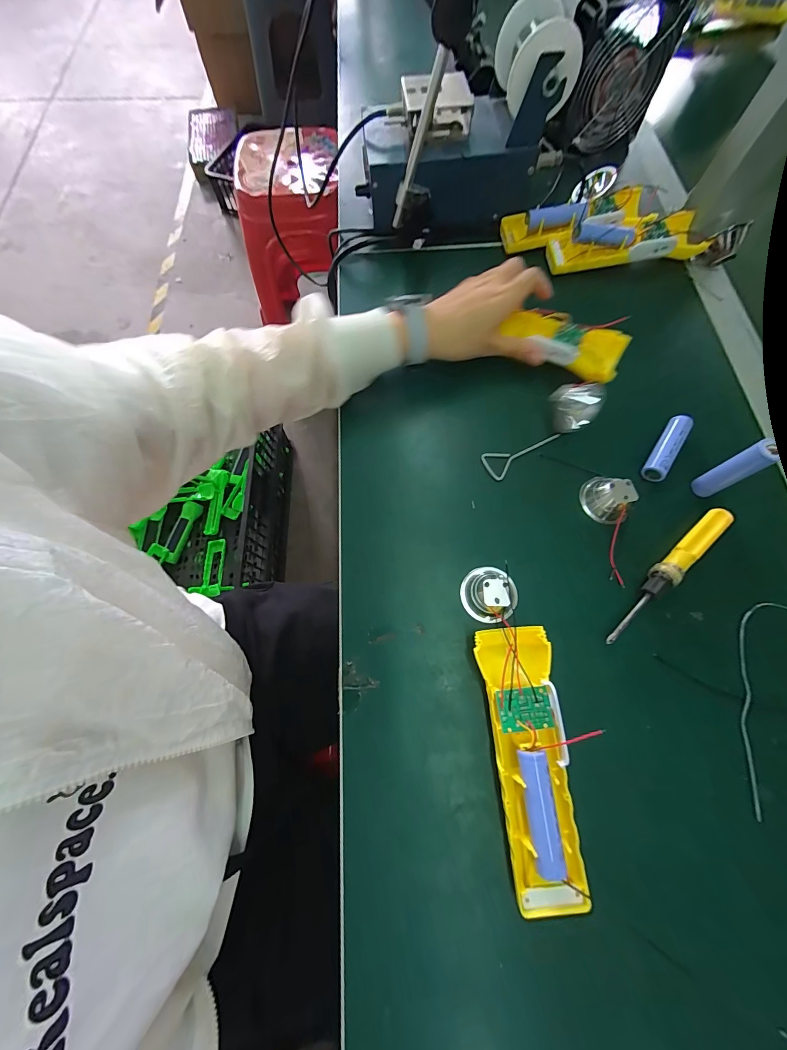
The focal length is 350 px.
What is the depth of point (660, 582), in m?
0.274
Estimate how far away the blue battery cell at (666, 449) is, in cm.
31.7
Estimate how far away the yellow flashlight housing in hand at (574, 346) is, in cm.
34.1
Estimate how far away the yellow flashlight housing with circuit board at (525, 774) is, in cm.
23.6
